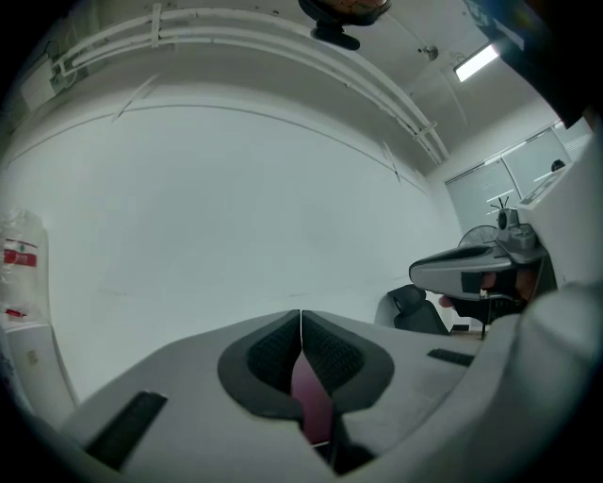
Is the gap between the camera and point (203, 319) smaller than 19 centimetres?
no
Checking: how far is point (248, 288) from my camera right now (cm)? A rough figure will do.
49 centimetres
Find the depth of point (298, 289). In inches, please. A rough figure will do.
22 inches
